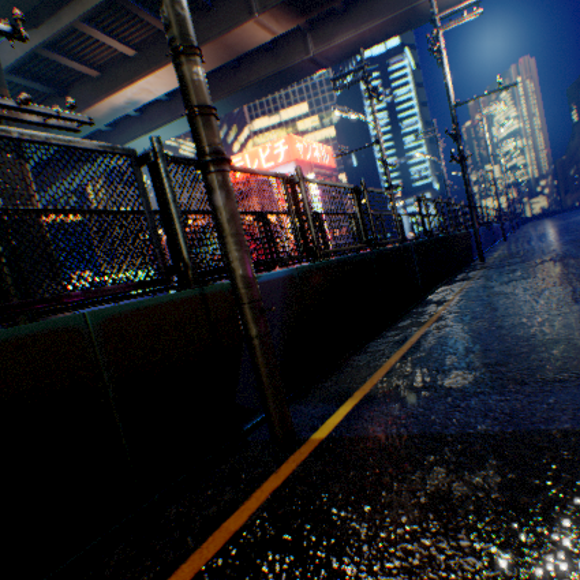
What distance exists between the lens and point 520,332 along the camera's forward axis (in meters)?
4.91

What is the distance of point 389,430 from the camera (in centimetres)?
313

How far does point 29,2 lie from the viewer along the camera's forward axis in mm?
16962

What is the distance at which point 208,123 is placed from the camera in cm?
334

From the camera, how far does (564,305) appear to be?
5.74m

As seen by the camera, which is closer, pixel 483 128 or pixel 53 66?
pixel 53 66

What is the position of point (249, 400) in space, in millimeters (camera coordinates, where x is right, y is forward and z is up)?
(-363, 4110, -1054)

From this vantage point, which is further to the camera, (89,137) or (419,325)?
(89,137)

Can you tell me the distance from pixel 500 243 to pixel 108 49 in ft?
83.0

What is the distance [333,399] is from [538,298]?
442 centimetres

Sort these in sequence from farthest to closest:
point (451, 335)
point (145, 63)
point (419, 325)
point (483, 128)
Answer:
1. point (483, 128)
2. point (145, 63)
3. point (419, 325)
4. point (451, 335)

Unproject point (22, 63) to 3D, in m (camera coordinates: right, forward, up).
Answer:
(-12.94, 23.43, 11.01)

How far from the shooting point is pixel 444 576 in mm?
1614

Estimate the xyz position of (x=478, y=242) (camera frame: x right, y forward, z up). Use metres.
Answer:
(7.42, 16.55, 1.82)

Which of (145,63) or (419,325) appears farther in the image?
(145,63)

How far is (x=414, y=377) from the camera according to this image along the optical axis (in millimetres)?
4252

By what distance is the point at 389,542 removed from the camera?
1.91 m

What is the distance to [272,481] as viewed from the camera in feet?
9.30

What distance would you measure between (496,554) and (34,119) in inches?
273

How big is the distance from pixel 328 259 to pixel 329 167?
77.0 m

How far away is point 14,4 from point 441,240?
17.1m

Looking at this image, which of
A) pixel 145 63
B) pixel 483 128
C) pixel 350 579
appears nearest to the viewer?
pixel 350 579

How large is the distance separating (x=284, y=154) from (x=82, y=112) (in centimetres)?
4742
